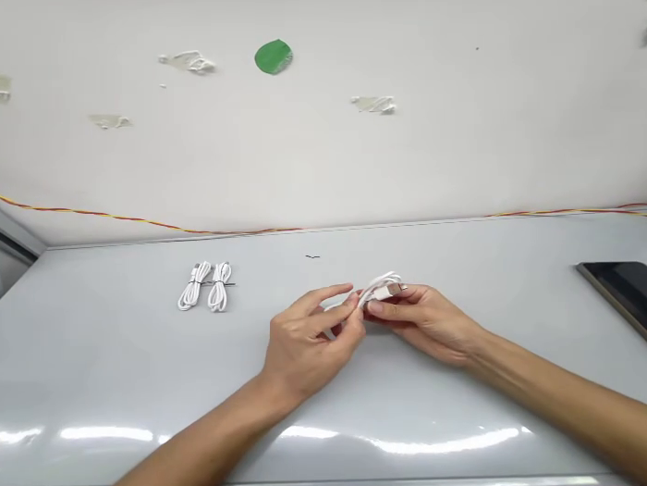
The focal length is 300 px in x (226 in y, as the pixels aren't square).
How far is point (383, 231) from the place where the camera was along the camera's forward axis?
0.514m

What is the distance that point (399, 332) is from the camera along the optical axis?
0.364 m

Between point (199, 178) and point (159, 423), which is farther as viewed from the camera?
point (199, 178)

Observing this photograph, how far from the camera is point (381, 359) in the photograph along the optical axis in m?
0.359

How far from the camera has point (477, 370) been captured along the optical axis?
325mm

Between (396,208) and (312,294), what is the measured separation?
0.349m

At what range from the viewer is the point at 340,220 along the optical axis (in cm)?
57.5

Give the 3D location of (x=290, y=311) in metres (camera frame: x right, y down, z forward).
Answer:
(-0.034, 0.088, 0.303)

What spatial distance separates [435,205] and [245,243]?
1.228ft

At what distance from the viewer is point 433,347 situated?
13.39 inches

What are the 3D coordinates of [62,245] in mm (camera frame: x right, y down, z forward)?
(-497, 8, 509)

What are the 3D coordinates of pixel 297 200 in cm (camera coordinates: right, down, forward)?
(-5.3, -11.2, 56.6)

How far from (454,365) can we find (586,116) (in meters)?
0.651

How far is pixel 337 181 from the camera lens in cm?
57.9

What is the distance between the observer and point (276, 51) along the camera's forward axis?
268 millimetres

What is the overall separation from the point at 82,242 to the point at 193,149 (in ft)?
1.018

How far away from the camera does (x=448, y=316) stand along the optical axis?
319 mm

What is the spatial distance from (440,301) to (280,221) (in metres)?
0.327

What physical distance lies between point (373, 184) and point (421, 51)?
1.194 feet
